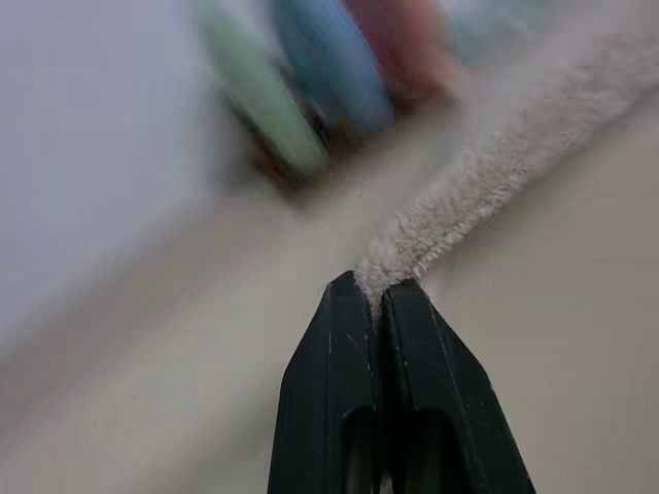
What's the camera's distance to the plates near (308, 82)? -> 41.2 cm
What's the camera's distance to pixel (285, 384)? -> 6.5 cm
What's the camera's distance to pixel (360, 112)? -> 41.6 cm
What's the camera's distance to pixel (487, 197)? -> 9.5 cm
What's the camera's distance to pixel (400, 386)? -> 6.3 cm
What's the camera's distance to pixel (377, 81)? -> 40.9 cm
